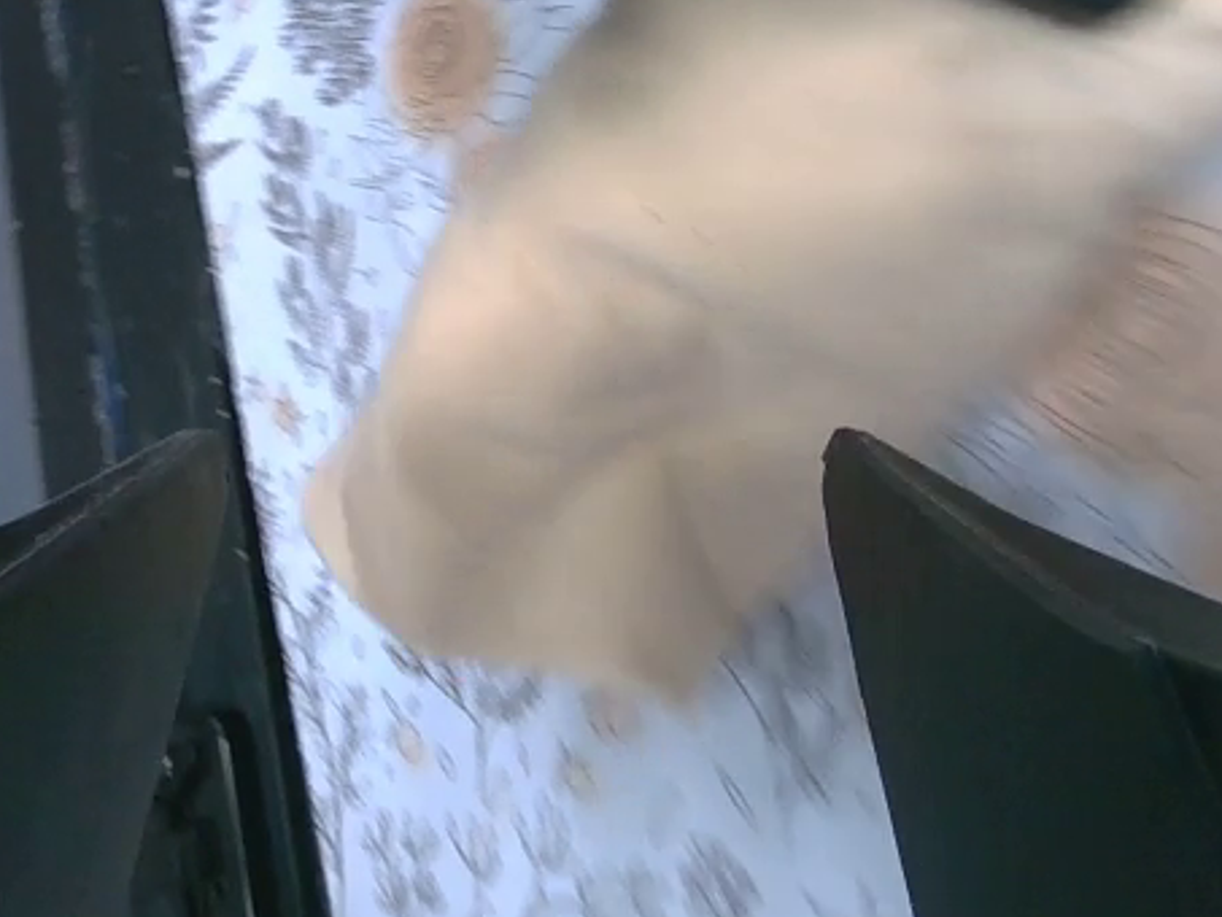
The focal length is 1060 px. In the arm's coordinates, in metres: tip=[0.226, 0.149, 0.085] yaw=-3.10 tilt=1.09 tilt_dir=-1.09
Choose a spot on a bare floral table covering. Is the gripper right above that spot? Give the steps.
Bare floral table covering: pixel (516, 815)
Where the gripper would land: (665, 446)
Gap right in the picture ≈ -0.068 m
Gap up in the picture ≈ -0.090 m
Picture right, in the arm's axes = (cos(yaw), sin(yaw)) = (cos(-3.10), sin(-3.10)) = (-0.999, -0.042)
Picture up, in the arm's axes = (-sin(yaw), cos(yaw)) = (0.042, -0.999)
Move = gap right × picture right + gap up × picture up = -0.068 × (-0.999, -0.042) + (-0.090) × (0.042, -0.999) = (0.064, 0.093) m
New position = tip + move = (0.226, 0.149) + (0.064, 0.093) = (0.290, 0.242) m
Length of the move = √(0.064² + 0.093²) = 0.113 m
Lined up (within 0.02 m)? 0.113 ≥ 0.02, so no
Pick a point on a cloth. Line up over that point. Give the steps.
Cloth: pixel (797, 203)
Where the gripper would land: (665, 446)
Gap right in the picture ≈ 0.033 m
Gap up in the picture ≈ 0.035 m
Picture right, in the arm's axes = (cos(yaw), sin(yaw)) = (cos(-3.10), sin(-3.10)) = (-0.999, -0.042)
Picture up, in the arm's axes = (-sin(yaw), cos(yaw)) = (0.042, -0.999)
Move = gap right × picture right + gap up × picture up = 0.033 × (-0.999, -0.042) + 0.035 × (0.042, -0.999) = (-0.031, -0.036) m
New position = tip + move = (0.226, 0.149) + (-0.031, -0.036) = (0.195, 0.113) m
Length of the move = √((-0.031)² + (-0.036)²) = 0.048 m
Lined up before moving (within 0.02 m)? 0.048 ≥ 0.02, so no
